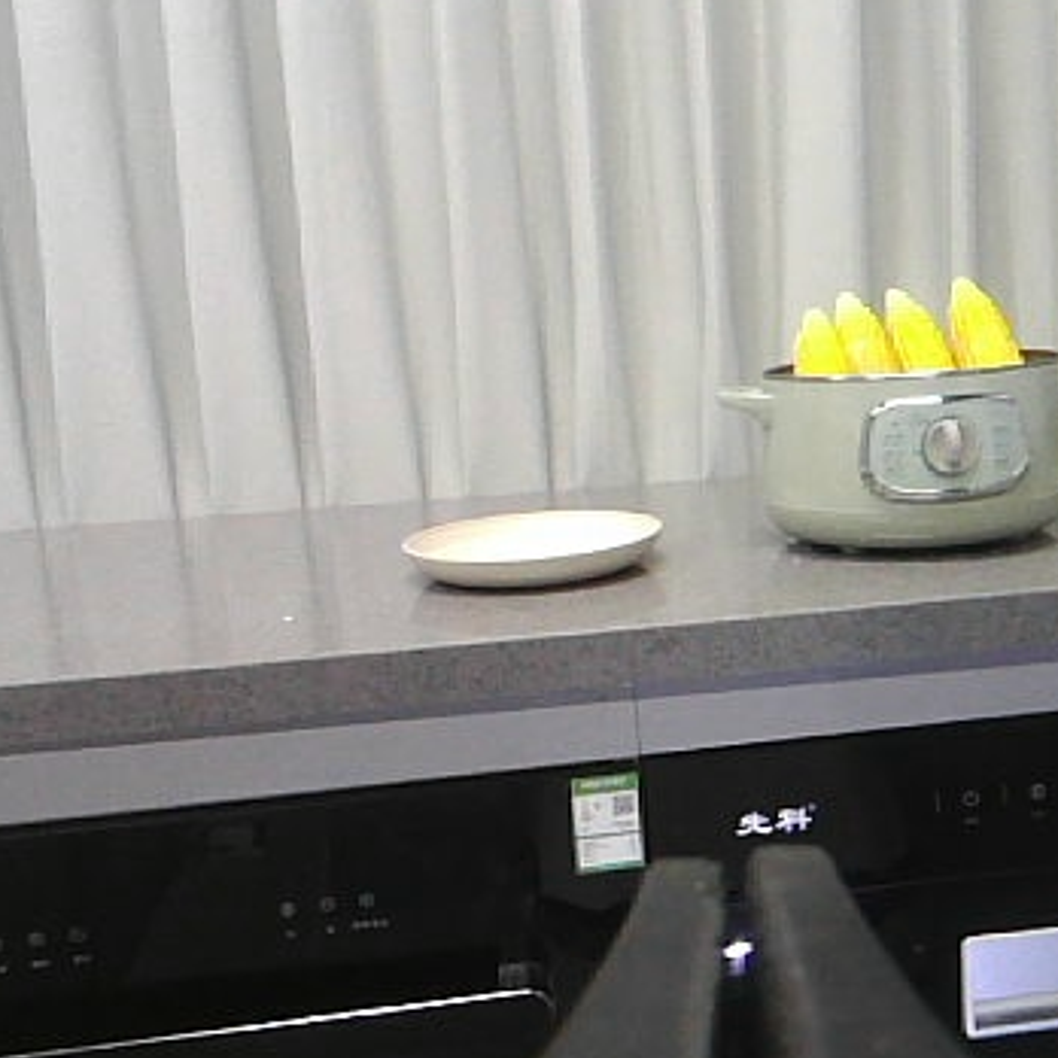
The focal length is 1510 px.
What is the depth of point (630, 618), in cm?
98.6
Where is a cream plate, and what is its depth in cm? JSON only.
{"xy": [536, 548], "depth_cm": 116.5}
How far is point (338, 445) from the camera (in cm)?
157.6
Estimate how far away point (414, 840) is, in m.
0.971
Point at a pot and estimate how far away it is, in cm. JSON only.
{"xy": [956, 457], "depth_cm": 109.6}
